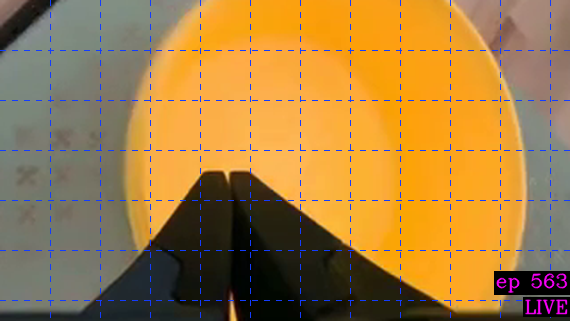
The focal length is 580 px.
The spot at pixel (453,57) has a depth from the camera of 18.8 cm.
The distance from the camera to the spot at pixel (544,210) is 27.6 cm.
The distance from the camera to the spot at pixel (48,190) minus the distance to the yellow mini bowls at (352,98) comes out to -3.5 cm.
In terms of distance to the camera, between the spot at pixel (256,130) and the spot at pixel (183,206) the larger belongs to the spot at pixel (256,130).
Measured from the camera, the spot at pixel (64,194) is 17.1 cm away.
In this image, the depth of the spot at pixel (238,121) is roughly 18.8 cm.
